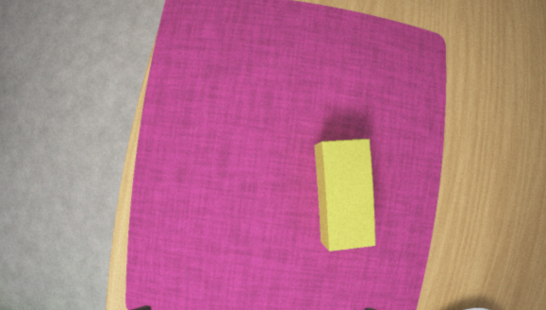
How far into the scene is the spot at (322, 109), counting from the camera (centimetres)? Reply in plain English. The distance from the camera to the spot at (322, 109) comes out to 41.2 cm.
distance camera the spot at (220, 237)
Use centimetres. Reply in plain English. The distance between the lens and the spot at (220, 237) is 39.6 cm.
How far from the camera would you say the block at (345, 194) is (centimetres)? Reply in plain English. The block at (345, 194) sits 35.5 cm from the camera.
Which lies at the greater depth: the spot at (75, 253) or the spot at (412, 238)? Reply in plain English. When the spot at (75, 253) and the spot at (412, 238) are compared by camera distance, the farther is the spot at (75, 253).
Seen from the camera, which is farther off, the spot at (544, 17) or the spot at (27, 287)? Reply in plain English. Measured from the camera, the farther of the spot at (544, 17) and the spot at (27, 287) is the spot at (27, 287).
